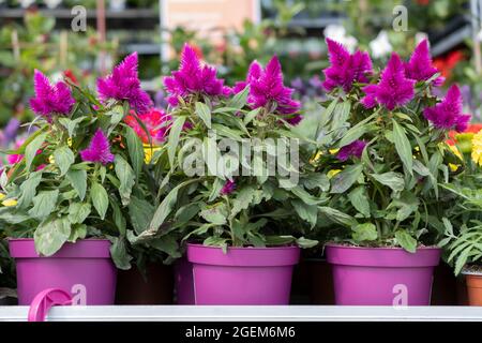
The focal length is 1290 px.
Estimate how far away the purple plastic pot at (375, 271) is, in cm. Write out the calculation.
Endpoints: (326, 256), (440, 258)
True span: about 13.1 cm
Apparent span = sqrt((440 - 326)^2 + (258 - 256)^2) = 114 px
Distance = focal length * true span / apparent span = 1290 * 13.1 / 114 = 148.2 cm
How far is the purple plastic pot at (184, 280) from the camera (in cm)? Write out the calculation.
Endpoints: (183, 256), (185, 304)
True span: about 5.9 cm
Apparent span = sqrt((185 - 183)^2 + (304 - 256)^2) = 48 px
Distance = focal length * true span / apparent span = 1290 * 5.9 / 48 = 158.6 cm
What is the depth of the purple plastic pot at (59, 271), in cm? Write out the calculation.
Endpoints: (15, 270), (116, 270)
True span: about 11.6 cm
Apparent span = 116 - 15 = 101 px
Distance = focal length * true span / apparent span = 1290 * 11.6 / 101 = 148.2 cm
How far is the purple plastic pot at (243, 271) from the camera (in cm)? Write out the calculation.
Endpoints: (187, 258), (299, 259)
True span: about 12.8 cm
Apparent span = sqrt((299 - 187)^2 + (259 - 258)^2) = 112 px
Distance = focal length * true span / apparent span = 1290 * 12.8 / 112 = 147.4 cm
